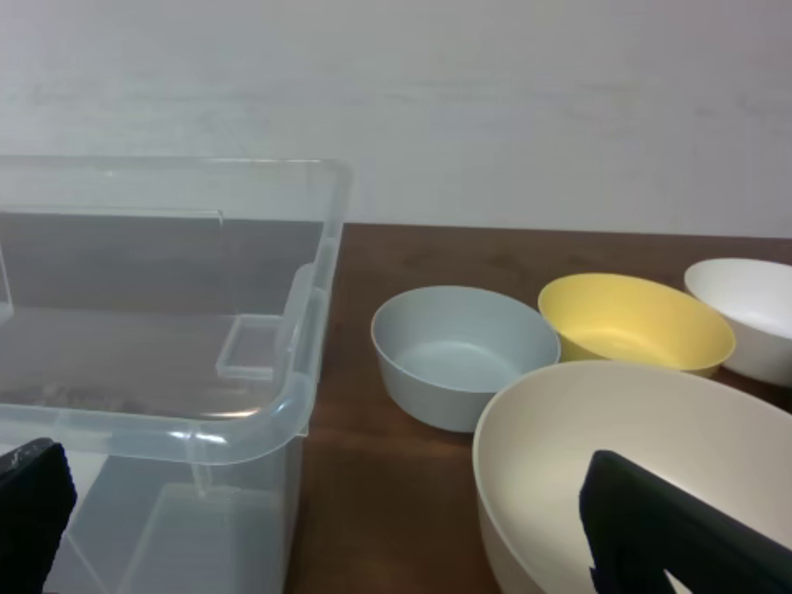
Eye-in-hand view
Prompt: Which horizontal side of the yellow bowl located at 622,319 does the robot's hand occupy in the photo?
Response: left

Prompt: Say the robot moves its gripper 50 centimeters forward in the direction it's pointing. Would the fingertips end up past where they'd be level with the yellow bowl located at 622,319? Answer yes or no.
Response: yes

